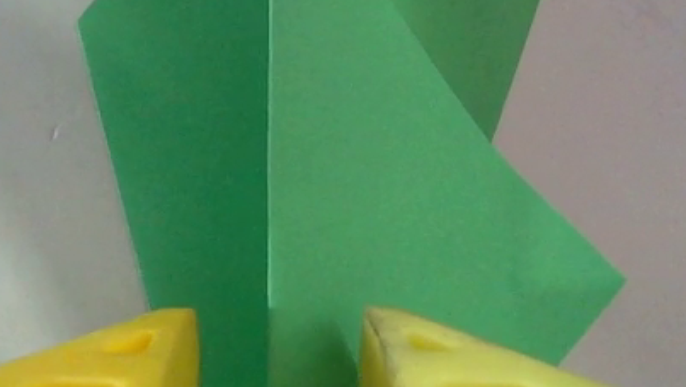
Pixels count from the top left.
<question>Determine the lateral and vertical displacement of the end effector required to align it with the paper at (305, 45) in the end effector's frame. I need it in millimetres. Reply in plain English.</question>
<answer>To line the gripper up with the paper at (305, 45) in its own frame, it should move 4 millimetres to the right and 34 millimetres up.</answer>
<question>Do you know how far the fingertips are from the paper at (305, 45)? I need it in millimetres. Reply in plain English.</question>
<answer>The distance separating the paper at (305, 45) from the fingertips is 44 millimetres.</answer>
